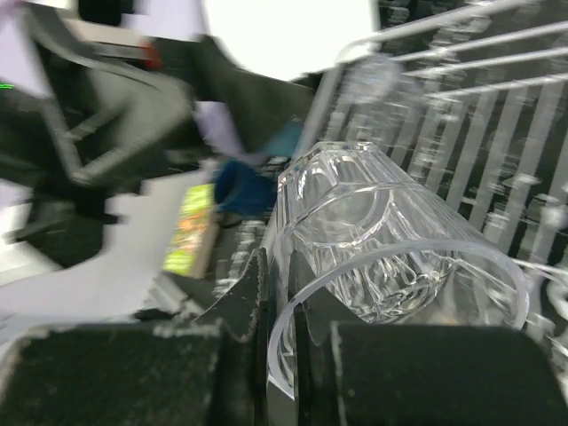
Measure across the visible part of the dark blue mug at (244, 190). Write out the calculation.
True size ≈ 8.2 cm
Edges: (237, 213), (252, 167)
Size in the image = √((252 - 237)² + (213 - 167)²) = 48 px
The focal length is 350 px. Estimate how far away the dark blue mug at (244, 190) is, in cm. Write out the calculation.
Distance = focal length × true size / size in the image = 350 × 8.2 / 48 = 59.8 cm
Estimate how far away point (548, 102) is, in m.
0.358
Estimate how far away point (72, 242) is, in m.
0.309
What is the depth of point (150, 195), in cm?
78.6
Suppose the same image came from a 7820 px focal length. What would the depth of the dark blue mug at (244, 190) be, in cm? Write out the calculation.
Distance = focal length × true size / size in the image = 7820 × 8.2 / 48 = 1335.9 cm
